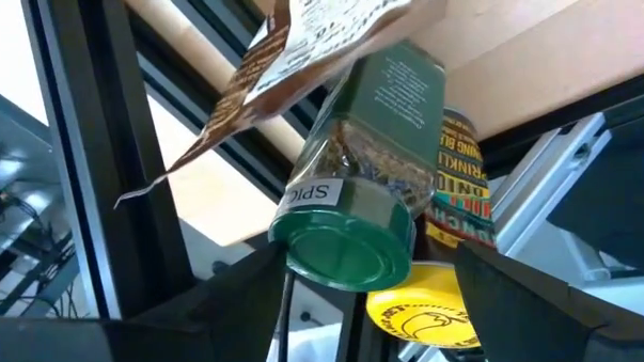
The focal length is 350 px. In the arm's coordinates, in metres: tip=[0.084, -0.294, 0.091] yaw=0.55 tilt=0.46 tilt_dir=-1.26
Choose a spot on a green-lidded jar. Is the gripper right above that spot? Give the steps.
Green-lidded jar: at (360, 192)
Where the gripper would land: (361, 255)
Gap right in the picture ≈ -0.002 m
Gap up in the picture ≈ 0.021 m
Picture right, in the arm's axes = (cos(yaw), sin(yaw)) = (cos(0.55), sin(0.55)) = (0.853, 0.523)
Picture up, in the arm's axes = (-sin(yaw), cos(yaw)) = (-0.523, 0.853)
Move = gap right × picture right + gap up × picture up = -0.002 × (0.853, 0.523) + 0.021 × (-0.523, 0.853) = (-0.013, 0.017) m
Goal = tip + move = (0.084, -0.294) + (-0.013, 0.017) = (0.071, -0.277) m
Length of the move = √((-0.013)² + 0.017²) = 0.021 m
Lined up (within 0.02 m)? 0.021 ≥ 0.02, so no
